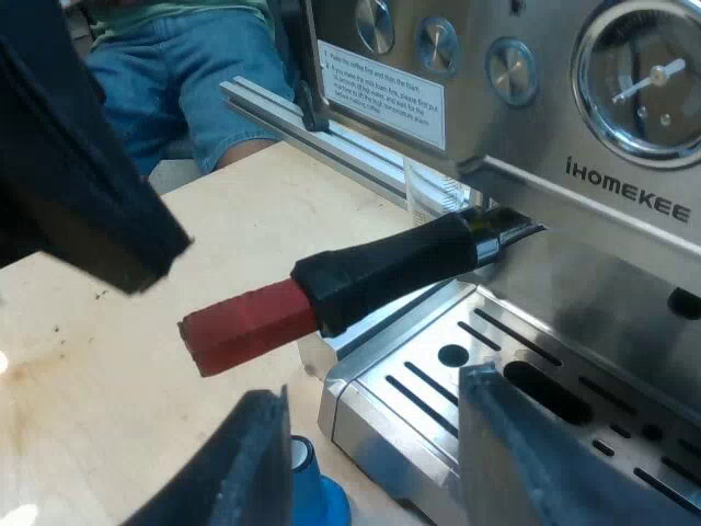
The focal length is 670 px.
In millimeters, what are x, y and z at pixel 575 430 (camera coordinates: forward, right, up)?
(361, 115, -83)

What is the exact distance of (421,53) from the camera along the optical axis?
0.228 metres

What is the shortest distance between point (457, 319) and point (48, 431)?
11.35 inches

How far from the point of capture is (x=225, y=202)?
0.660m

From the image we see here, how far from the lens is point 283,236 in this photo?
610mm

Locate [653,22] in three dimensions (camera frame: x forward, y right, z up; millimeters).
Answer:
(163, 71, 61)

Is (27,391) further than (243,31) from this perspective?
No

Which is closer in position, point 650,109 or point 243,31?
point 650,109

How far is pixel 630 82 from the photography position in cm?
17.6

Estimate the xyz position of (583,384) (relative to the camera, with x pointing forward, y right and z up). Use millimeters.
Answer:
(384, 127, -62)

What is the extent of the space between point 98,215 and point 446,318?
29.9 cm

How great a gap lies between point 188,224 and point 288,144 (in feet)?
0.527

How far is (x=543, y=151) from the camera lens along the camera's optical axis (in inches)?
8.25

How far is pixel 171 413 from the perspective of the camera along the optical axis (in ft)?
1.526

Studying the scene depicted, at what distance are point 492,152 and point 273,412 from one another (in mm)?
144

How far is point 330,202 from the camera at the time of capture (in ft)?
2.119

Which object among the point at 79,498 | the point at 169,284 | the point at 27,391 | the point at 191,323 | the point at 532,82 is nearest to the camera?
the point at 532,82

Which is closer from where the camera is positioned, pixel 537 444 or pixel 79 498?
pixel 537 444

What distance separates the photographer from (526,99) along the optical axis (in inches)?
8.05

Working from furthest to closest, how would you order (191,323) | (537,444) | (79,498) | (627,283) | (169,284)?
(169,284)
(79,498)
(627,283)
(191,323)
(537,444)

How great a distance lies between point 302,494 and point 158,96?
1169 mm

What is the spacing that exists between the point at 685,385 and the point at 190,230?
1.439 ft

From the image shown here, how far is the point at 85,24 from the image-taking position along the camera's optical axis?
1348mm
